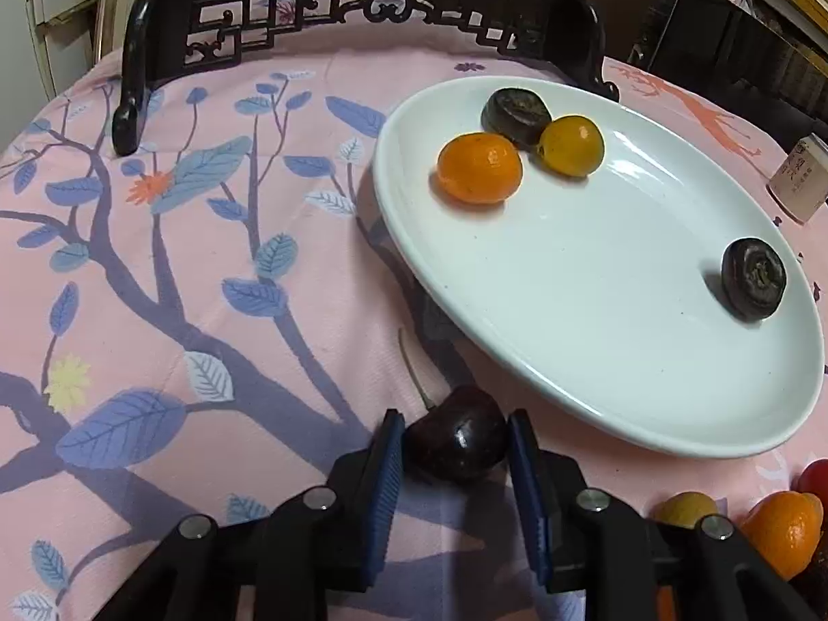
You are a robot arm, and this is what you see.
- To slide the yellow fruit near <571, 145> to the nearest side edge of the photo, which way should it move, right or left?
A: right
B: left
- A
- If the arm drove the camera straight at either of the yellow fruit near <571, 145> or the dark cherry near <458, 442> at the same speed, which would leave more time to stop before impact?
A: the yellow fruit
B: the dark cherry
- A
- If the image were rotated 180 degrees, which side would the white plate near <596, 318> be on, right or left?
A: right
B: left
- B
